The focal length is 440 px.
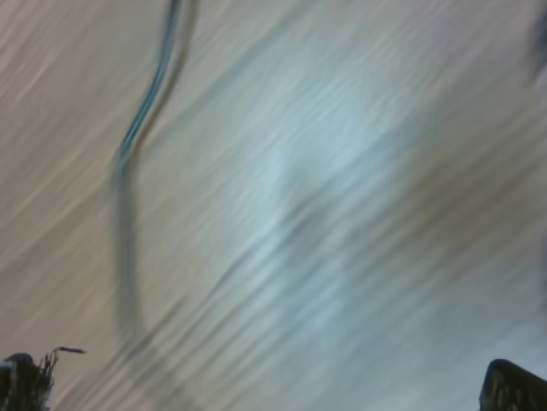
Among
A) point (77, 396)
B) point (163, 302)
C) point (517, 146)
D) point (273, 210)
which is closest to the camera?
point (517, 146)

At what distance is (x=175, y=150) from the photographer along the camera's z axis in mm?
264

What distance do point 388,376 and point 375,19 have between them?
0.193 metres

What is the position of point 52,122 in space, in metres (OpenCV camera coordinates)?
(-0.142, -0.053, 0.282)

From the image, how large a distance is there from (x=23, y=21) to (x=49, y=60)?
31 mm

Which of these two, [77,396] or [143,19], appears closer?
[143,19]

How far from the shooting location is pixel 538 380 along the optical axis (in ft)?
0.264

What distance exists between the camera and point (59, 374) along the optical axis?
30.1 cm

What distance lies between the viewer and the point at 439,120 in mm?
228

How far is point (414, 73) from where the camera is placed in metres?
0.229

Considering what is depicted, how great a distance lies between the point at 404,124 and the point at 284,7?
0.090 meters

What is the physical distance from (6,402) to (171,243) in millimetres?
196

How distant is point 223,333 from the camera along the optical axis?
26.9 cm

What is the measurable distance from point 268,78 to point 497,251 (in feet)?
0.500

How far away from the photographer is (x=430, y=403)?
0.798 ft

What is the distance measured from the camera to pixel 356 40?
0.234 meters

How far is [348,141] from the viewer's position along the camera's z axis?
240 millimetres

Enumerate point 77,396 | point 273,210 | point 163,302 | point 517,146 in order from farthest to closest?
point 77,396, point 163,302, point 273,210, point 517,146

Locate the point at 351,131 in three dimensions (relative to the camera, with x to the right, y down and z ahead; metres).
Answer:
(0.042, -0.039, 0.239)

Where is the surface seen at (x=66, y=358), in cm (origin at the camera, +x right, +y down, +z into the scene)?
(-14.3, 10.5, 29.9)

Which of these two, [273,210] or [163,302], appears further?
[163,302]

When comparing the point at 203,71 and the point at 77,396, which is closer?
the point at 203,71

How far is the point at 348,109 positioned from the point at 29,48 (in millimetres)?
206
